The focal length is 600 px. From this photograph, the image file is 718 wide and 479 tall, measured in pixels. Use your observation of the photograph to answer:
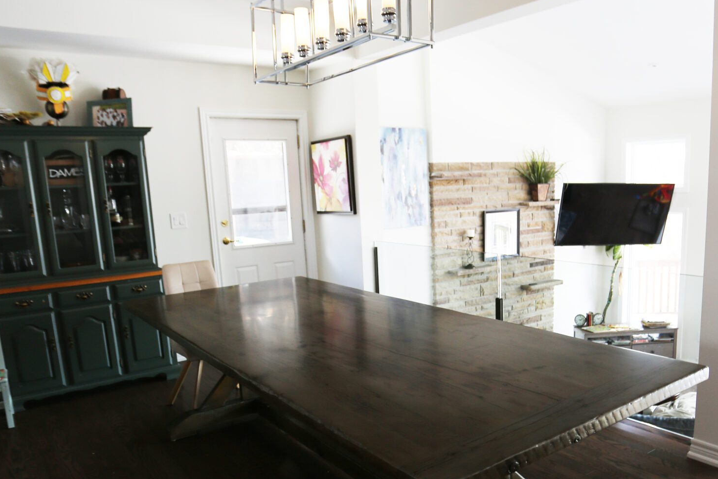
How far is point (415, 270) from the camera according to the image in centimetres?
504

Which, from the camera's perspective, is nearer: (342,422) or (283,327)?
(342,422)

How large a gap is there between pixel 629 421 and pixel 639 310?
77 centimetres

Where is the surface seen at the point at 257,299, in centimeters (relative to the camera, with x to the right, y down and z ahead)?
(-56, 35, 347)

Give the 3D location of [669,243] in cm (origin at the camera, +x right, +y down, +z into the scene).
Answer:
(364, 5, 665)

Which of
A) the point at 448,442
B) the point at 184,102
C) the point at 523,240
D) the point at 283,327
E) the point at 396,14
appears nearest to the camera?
the point at 448,442

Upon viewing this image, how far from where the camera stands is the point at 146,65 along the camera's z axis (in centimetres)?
480

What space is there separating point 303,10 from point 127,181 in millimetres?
2306

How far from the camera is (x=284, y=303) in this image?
10.9ft

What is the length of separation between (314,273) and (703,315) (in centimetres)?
359

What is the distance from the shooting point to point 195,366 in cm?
400

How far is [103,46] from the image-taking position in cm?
436

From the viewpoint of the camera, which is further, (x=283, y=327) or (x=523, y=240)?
(x=523, y=240)

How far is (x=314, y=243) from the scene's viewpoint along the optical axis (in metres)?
5.57

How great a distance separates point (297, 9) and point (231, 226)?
277cm

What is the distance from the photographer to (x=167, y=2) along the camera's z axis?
4.27 m

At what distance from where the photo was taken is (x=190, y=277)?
430cm

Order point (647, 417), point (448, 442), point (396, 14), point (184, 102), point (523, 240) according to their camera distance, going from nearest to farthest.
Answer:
1. point (448, 442)
2. point (396, 14)
3. point (647, 417)
4. point (184, 102)
5. point (523, 240)

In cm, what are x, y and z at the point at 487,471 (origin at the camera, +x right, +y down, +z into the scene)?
(30, 54, 131)

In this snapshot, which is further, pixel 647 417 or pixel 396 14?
pixel 647 417

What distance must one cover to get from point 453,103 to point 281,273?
85.9 inches

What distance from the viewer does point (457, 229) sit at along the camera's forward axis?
221 inches

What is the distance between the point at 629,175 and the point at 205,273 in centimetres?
510
